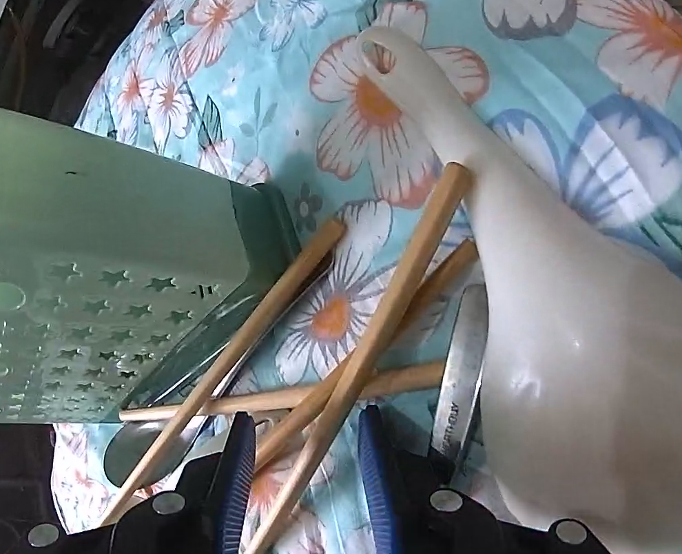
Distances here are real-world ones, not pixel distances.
pixel (618,506) to pixel (332,122) dist: 14.0 centimetres.
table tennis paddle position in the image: Not found.
distance between pixel (643,123) and the white rice paddle seen at (583,306): 4.6 centimetres.
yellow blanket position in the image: Not found.
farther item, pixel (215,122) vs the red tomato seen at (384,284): Can't see any red tomato.
